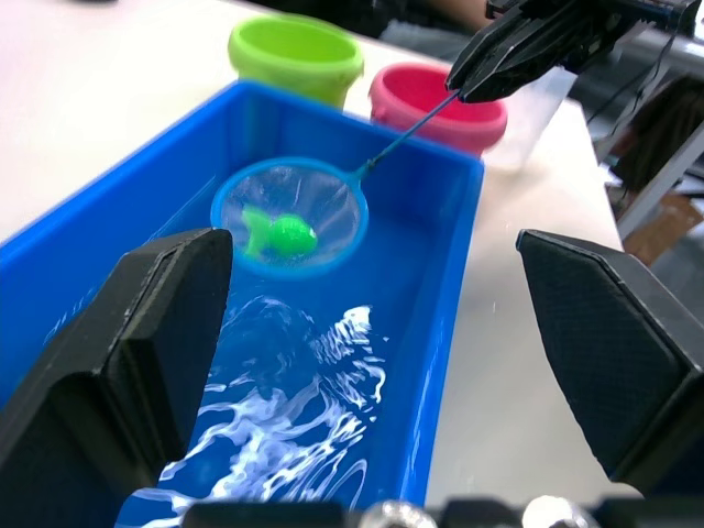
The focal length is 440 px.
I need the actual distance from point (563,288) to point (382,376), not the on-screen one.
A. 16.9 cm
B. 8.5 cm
A
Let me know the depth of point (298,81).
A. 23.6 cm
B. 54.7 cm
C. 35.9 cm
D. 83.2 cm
C
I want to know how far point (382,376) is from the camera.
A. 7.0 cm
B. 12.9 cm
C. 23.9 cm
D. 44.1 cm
C
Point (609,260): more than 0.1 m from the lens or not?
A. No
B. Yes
A
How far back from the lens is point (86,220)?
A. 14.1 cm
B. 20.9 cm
B
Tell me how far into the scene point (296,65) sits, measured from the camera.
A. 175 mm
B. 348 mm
B
